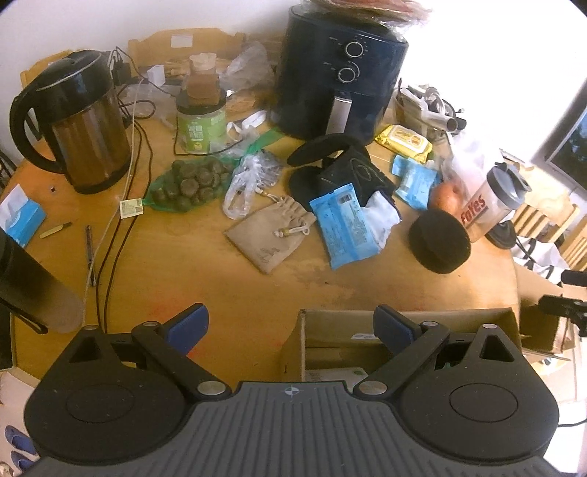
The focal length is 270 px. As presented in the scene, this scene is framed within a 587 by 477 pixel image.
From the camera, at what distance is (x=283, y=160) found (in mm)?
543

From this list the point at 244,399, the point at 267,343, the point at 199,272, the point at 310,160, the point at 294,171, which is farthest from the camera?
the point at 294,171

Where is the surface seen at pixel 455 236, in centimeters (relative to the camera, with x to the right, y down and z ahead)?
(31.6, -1.4, 46.0)

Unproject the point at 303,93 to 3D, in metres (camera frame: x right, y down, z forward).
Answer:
(0.024, -0.296, 0.478)

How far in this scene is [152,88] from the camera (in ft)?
1.799

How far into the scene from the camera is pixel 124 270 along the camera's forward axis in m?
0.374

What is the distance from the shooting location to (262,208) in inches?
18.70

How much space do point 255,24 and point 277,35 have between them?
0.082 metres

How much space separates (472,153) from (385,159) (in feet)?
0.782

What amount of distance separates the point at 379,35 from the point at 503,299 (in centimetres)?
58.9

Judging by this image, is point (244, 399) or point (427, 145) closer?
point (244, 399)

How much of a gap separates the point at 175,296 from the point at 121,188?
0.856ft

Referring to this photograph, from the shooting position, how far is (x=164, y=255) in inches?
15.74

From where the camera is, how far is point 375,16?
1.040 feet

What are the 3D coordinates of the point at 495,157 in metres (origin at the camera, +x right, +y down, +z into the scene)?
(0.515, -0.217, 0.519)

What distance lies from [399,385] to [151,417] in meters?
0.061

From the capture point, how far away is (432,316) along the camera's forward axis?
236mm

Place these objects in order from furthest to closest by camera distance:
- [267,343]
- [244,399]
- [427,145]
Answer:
[427,145]
[267,343]
[244,399]

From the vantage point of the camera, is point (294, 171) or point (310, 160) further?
point (294, 171)

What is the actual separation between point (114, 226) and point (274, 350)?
34.5 centimetres

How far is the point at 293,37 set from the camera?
0.403m

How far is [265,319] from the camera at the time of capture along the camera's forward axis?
37.7 cm

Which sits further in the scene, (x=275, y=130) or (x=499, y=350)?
(x=275, y=130)
